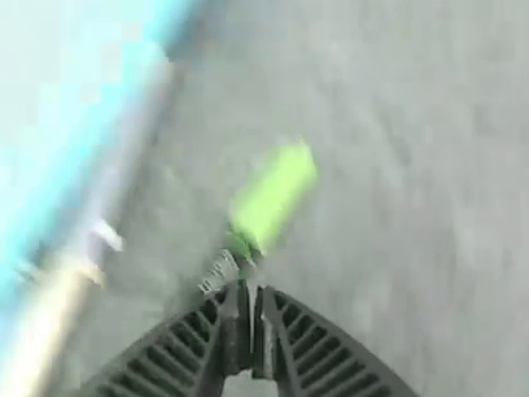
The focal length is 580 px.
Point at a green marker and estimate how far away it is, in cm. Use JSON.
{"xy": [266, 204], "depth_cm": 19.7}
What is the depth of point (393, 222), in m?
0.22
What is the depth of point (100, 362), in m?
0.17
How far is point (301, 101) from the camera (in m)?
0.22
